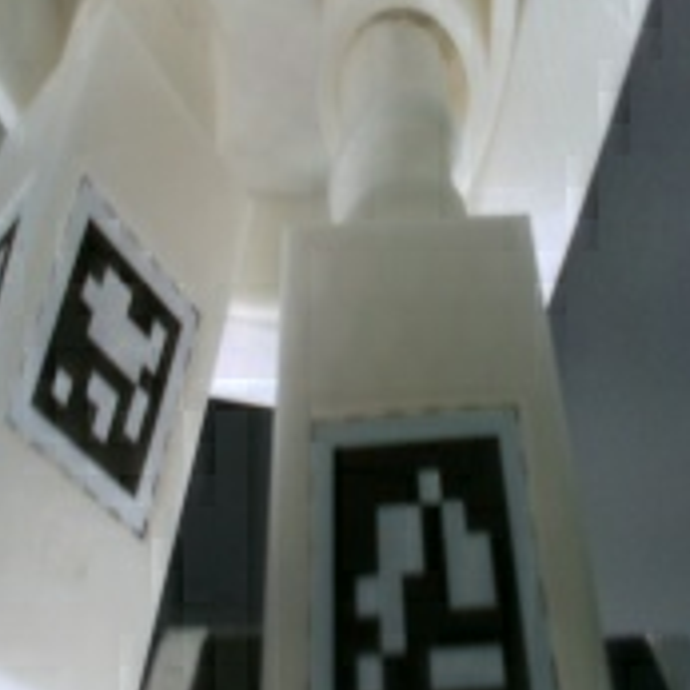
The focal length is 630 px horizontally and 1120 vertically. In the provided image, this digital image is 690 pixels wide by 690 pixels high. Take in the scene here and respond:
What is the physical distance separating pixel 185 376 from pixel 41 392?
0.025m

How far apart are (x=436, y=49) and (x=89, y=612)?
79mm

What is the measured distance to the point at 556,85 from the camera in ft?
0.372

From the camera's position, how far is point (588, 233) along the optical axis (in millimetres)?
173

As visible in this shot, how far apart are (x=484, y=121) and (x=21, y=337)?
8.2 cm

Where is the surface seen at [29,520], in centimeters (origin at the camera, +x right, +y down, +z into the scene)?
(-4.8, 1.5, 10.0)

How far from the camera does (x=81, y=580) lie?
0.105 meters

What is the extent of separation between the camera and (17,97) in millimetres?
128

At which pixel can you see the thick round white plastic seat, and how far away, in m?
[588,61], 0.110 m

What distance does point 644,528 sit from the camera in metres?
0.247

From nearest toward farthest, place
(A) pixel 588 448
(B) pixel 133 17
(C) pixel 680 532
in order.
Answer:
1. (B) pixel 133 17
2. (A) pixel 588 448
3. (C) pixel 680 532

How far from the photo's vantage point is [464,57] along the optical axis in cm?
11.3

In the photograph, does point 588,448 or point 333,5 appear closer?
point 333,5

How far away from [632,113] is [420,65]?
78 millimetres

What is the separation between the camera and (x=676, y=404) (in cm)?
20.7

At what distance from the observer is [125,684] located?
4.29 inches

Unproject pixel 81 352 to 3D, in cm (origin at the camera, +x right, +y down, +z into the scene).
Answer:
(-4.3, 0.1, 10.7)

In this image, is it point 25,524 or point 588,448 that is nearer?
point 25,524
